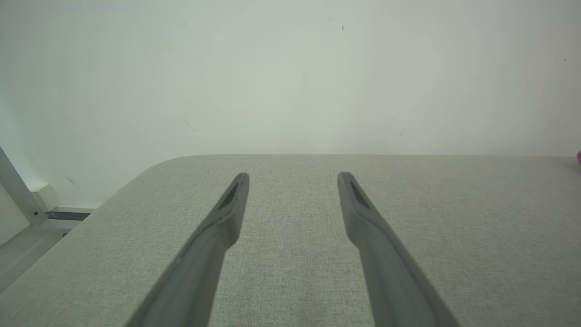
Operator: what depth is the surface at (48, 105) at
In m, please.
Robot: 0.594
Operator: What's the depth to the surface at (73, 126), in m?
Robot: 0.622
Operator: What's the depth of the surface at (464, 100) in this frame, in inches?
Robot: 22.1
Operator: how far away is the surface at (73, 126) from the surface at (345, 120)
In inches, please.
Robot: 31.0
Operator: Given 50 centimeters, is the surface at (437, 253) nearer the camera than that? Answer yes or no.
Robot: yes
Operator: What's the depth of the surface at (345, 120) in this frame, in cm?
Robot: 59.9
